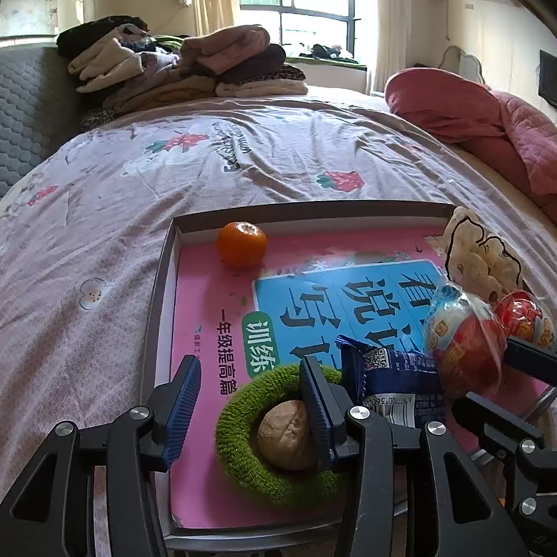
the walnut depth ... 3.9 inches
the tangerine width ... 1.5 inches
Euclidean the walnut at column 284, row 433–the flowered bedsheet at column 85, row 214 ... 12.8 inches
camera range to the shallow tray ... 6.3 inches
